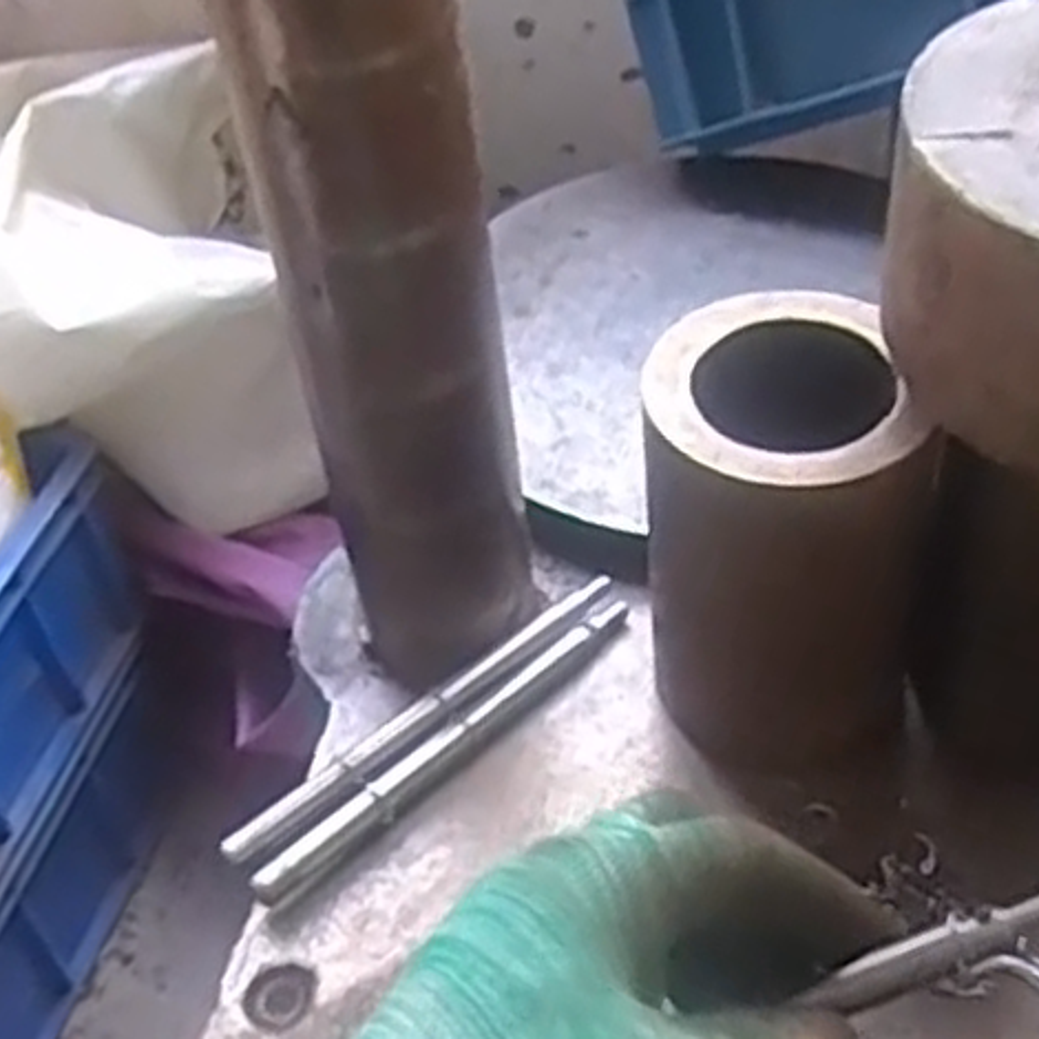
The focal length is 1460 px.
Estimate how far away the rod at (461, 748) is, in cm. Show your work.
Edge pixels: (258, 901), (628, 607)
True size ≈ 16.1 cm
Size in pixels = √((628 - 258)² + (901 - 607)²) = 473 px
Distance from the camera = focal length × true size / size in pixels = 1460 × 16.1 / 473 = 49.7 cm
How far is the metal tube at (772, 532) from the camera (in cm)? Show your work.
Edge pixels: (785, 291), (809, 773)
True size ≈ 15.6 cm
Size in pixels = √((809 - 785)² + (773 - 291)²) = 483 px
Distance from the camera = focal length × true size / size in pixels = 1460 × 15.6 / 483 = 47.2 cm
